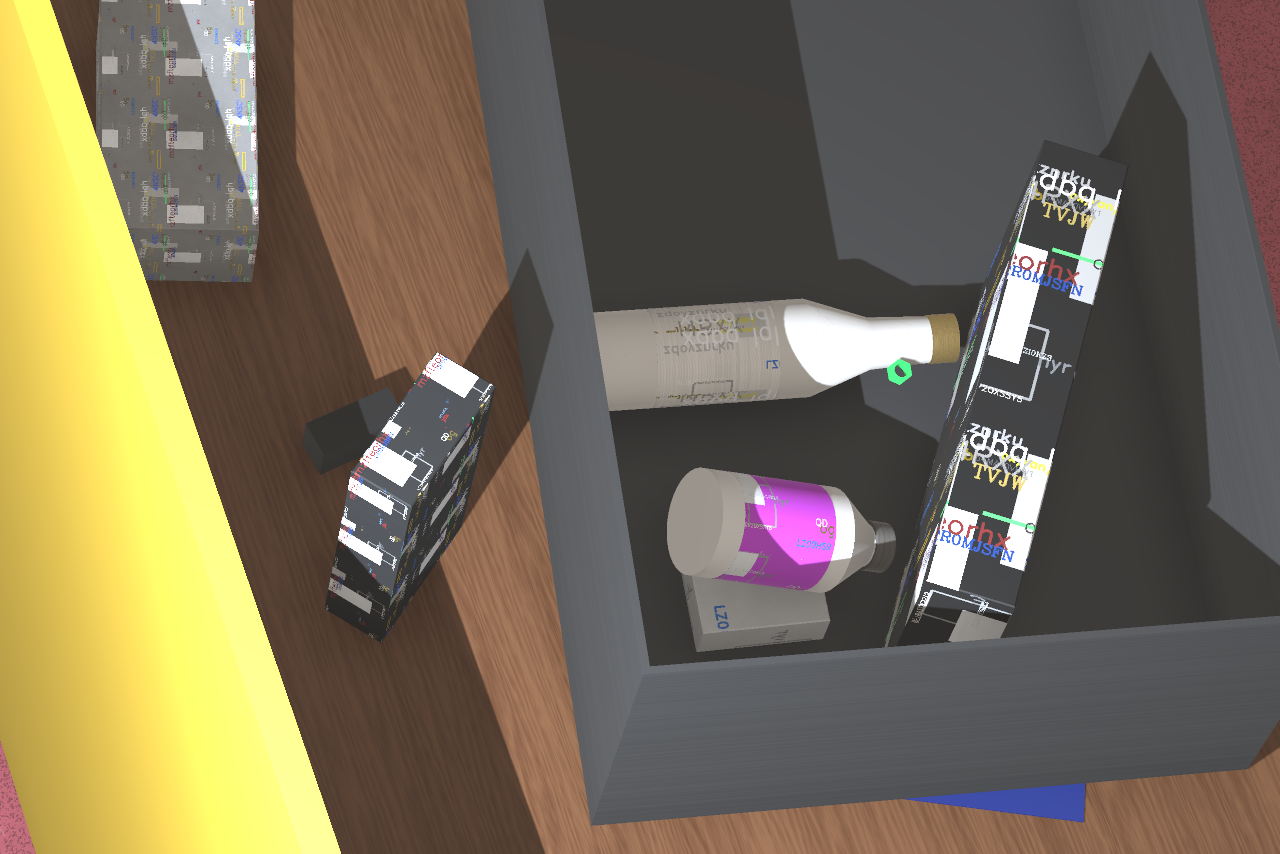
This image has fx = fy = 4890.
The range from the camera to the box at pixel <182, 133> is 9.6 feet.
The block at pixel <347, 430> appears at a camera distance of 9.5 feet.
From the lens, the bottle at pixel <755, 350> is about 9.6 feet away.
